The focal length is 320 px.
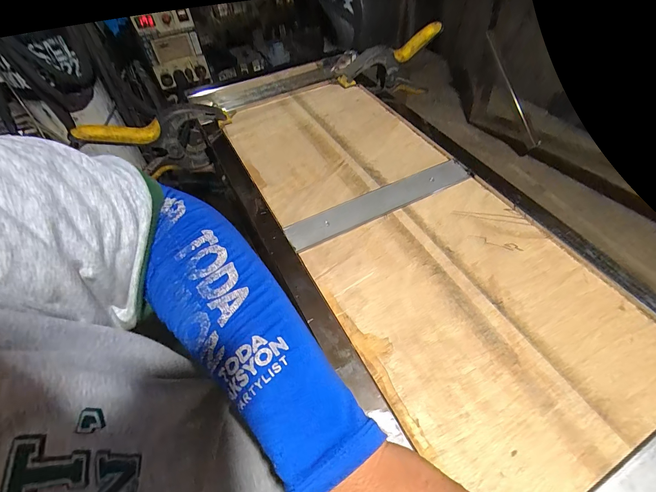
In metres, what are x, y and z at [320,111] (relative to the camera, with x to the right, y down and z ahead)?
(-0.013, -0.226, 0.534)

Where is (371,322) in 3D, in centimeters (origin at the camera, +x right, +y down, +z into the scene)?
(4.1, 7.2, 30.0)

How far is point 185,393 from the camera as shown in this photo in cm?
25.0

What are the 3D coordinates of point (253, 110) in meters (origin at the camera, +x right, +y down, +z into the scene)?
(-0.126, -0.230, 0.540)

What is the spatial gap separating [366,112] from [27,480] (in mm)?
548

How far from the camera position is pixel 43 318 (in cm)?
17.2

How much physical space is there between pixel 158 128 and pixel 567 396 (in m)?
0.54

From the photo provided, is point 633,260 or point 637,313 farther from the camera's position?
point 633,260

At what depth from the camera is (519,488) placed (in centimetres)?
22.0

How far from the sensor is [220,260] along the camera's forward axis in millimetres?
241

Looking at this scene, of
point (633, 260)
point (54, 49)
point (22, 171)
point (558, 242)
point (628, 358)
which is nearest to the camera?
point (22, 171)

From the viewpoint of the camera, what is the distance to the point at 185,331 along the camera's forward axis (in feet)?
0.76

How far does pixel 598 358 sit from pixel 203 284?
0.33m

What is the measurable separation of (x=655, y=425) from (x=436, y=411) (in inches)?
6.31

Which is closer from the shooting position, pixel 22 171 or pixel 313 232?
pixel 22 171

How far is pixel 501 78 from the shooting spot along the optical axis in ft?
3.54

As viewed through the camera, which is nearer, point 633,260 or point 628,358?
point 628,358

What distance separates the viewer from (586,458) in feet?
0.75

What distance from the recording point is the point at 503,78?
3.550ft

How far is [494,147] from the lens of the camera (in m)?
1.07

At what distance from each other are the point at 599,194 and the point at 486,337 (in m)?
0.93

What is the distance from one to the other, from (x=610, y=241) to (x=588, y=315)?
69.6 cm

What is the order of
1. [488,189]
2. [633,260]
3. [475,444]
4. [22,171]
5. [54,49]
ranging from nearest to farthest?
[22,171] < [475,444] < [488,189] < [54,49] < [633,260]
